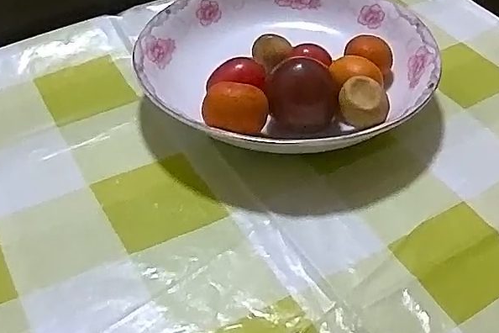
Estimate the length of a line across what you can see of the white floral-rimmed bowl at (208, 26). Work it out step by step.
Actual size ≈ 18.1 cm
Opposite edges: (133, 64), (440, 64)
Size in the image = 440 - 133 = 307 px
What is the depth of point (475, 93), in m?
0.363
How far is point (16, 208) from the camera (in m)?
0.327
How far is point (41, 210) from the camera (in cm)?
32.5
